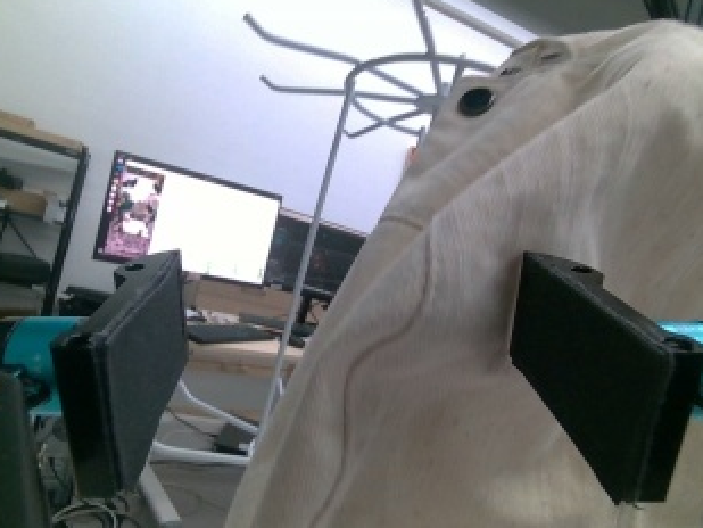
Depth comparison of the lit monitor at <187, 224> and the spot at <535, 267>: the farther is the lit monitor at <187, 224>.
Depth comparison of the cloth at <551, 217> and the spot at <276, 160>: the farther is the spot at <276, 160>.
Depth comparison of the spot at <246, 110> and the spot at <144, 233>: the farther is the spot at <246, 110>.
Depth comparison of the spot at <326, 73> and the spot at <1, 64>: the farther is the spot at <326, 73>.
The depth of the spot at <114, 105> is 273 cm.
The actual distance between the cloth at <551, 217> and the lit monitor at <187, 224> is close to 169 cm.
